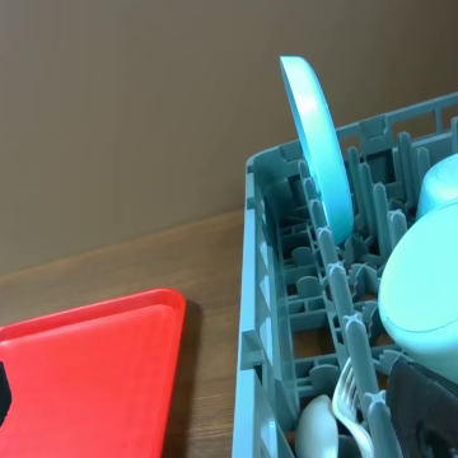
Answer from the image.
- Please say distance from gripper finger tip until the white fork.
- Roughly 184 mm
